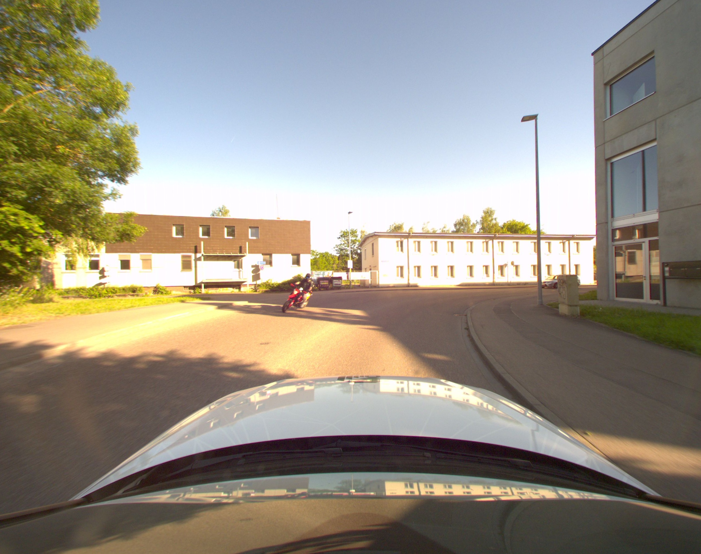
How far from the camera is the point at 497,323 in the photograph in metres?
8.15

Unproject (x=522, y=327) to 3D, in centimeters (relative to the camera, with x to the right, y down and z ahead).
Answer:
(466, 144, 733)

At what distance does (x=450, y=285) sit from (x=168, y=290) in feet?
100

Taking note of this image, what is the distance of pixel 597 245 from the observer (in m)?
12.0

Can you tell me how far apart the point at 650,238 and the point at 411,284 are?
22189 mm

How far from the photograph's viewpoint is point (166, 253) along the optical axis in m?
25.2

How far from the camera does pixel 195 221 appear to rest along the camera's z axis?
1019 inches

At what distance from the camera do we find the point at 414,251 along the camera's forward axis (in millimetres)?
32376

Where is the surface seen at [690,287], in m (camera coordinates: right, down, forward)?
(11.63, 0.40, 9.09)

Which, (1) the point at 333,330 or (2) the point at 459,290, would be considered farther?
(2) the point at 459,290

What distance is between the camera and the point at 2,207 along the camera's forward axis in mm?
7405

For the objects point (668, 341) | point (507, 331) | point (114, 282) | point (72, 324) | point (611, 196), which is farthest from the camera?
point (114, 282)

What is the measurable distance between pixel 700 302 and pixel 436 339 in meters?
9.93

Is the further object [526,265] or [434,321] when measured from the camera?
[526,265]

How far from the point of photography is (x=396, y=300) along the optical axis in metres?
16.7

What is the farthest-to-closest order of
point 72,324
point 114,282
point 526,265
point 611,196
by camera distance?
point 526,265 → point 114,282 → point 611,196 → point 72,324

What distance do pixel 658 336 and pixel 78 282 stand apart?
35782mm

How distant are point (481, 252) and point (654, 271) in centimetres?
2364

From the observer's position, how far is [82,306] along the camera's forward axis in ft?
39.3

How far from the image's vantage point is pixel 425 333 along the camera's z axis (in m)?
7.21

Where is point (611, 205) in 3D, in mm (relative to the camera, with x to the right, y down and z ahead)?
(11455, -3091, 11718)

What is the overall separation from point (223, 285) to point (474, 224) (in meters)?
62.9

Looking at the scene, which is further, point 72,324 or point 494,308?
point 494,308
